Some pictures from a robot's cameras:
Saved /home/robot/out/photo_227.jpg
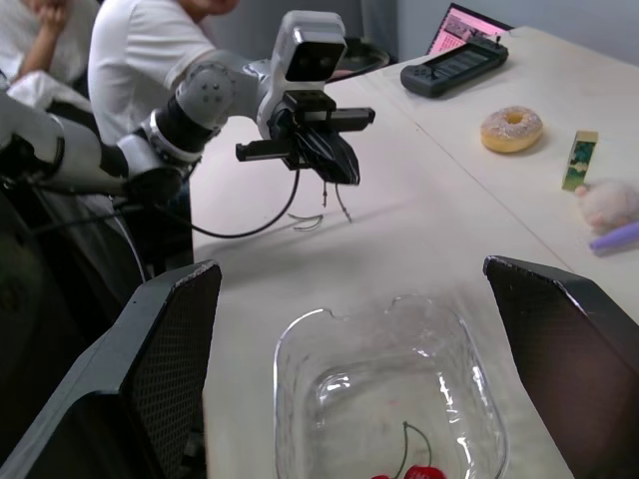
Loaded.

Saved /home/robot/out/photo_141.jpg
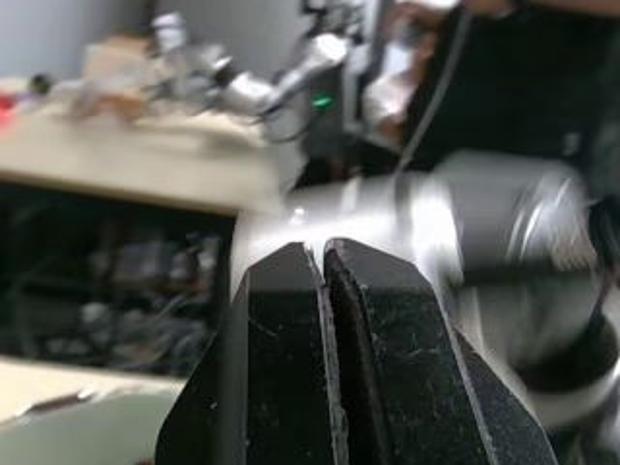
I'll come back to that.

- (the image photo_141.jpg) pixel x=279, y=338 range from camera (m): 0.07
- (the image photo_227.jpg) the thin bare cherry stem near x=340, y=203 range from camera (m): 0.54
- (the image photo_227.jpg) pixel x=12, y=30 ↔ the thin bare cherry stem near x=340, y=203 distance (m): 1.35
